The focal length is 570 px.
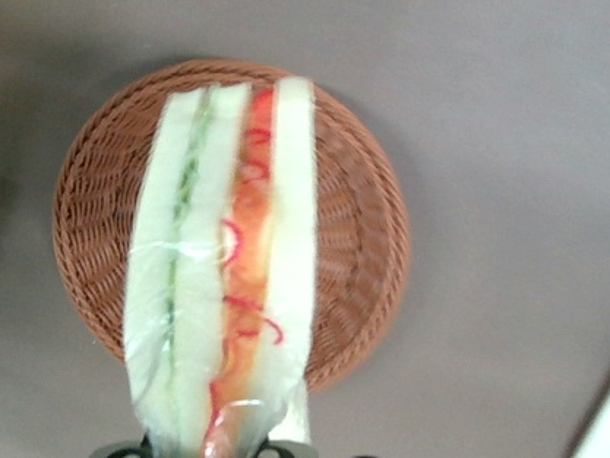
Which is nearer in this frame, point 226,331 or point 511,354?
point 226,331

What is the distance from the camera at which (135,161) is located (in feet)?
1.595

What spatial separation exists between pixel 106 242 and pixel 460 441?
37.9cm

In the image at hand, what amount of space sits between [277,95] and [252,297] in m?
0.074

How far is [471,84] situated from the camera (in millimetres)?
456

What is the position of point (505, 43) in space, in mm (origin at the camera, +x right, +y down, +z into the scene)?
(159, -148, 444)

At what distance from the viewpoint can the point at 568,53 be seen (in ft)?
1.453

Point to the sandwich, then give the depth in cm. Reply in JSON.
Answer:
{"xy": [221, 288], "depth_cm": 14.7}

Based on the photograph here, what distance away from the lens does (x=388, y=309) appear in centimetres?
45.8

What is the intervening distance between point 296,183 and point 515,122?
1.150 feet

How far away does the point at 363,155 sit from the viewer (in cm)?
42.3

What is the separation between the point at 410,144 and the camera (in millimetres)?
475

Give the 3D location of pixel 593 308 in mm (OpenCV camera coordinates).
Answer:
(251, 68, 503)

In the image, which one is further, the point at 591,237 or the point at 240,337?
the point at 591,237

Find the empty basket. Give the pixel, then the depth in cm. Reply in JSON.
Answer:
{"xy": [353, 230], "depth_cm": 48.5}

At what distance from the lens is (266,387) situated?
0.138 metres

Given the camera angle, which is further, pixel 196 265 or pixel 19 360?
pixel 19 360

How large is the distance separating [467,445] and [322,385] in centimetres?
17.2

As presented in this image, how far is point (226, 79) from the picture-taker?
16.39 inches
